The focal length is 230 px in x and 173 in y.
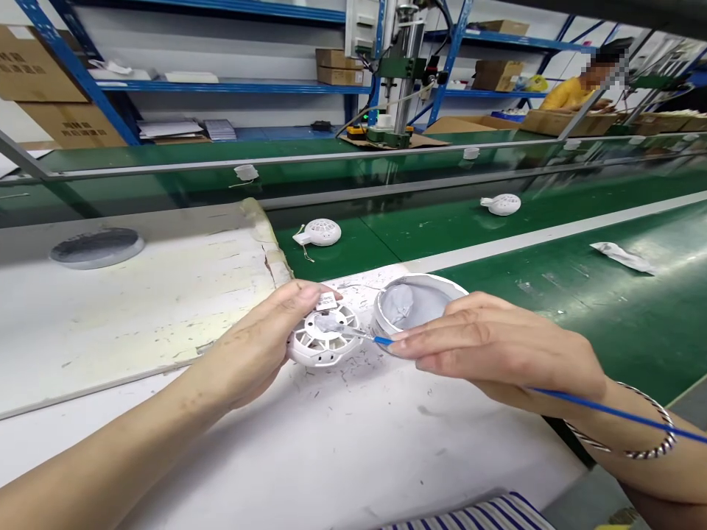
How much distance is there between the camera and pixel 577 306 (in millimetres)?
336

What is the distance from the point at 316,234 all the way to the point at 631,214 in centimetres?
75.2

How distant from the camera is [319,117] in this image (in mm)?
2311

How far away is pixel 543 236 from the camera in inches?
18.79

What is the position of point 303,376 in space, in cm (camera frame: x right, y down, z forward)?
(-5.2, 15.8, 24.7)

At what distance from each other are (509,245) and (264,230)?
1.515ft

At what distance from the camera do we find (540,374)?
8.3 cm

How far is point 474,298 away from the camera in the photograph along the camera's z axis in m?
0.138

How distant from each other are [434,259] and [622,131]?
202.4 centimetres

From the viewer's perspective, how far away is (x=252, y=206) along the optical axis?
1.577 ft

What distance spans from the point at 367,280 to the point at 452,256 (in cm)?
17.7

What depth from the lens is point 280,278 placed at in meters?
0.315

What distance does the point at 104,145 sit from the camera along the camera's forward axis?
1.589 meters

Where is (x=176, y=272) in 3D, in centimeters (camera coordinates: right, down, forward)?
(-25.3, 1.4, 34.1)

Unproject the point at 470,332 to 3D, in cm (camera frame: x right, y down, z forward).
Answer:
(5.6, 4.3, 10.9)

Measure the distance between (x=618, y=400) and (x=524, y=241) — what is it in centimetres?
41.6

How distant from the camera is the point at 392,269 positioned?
372 mm
